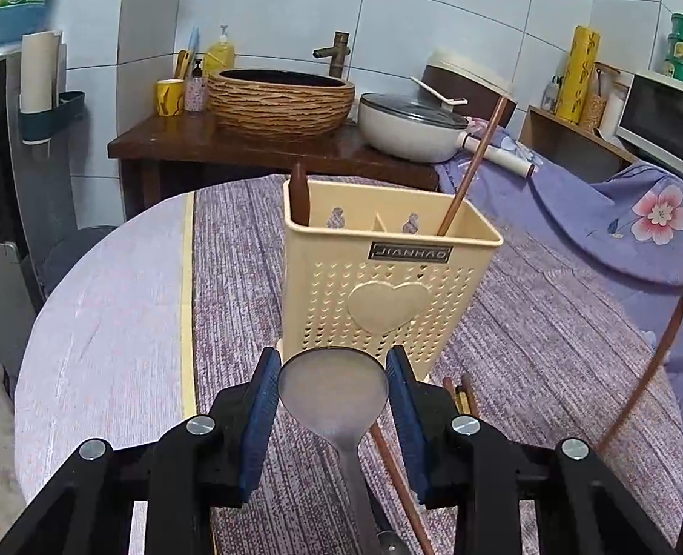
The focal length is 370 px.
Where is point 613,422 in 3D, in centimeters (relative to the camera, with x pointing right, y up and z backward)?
(29.0, -15.8, -29.6)

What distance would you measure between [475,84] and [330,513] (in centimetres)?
105.3

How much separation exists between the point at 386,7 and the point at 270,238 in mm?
973

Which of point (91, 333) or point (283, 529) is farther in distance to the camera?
point (91, 333)

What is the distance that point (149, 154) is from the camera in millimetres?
739

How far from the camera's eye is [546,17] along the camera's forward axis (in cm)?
95.9

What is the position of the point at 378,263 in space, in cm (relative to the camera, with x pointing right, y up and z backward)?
(2.2, 0.8, -22.2)

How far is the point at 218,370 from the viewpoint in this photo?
29.5 cm

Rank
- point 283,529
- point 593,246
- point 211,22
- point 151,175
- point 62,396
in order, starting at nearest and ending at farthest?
point 283,529, point 62,396, point 593,246, point 151,175, point 211,22

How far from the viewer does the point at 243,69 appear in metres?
0.924

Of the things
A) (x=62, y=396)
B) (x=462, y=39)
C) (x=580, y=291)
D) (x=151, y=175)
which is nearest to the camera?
(x=62, y=396)

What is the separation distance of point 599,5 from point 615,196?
0.877 metres

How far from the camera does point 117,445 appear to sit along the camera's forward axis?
0.710ft

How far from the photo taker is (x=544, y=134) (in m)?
1.205

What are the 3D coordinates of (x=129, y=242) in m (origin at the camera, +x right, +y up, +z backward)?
(-0.263, 0.042, -0.407)

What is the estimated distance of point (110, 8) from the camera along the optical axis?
0.561 m

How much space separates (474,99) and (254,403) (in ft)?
3.513

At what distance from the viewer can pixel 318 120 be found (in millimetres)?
807

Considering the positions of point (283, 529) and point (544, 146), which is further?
point (544, 146)

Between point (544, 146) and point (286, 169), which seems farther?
point (544, 146)

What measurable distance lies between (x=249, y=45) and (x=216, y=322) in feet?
3.401

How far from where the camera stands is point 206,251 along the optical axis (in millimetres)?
420

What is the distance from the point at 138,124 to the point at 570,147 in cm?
144.4
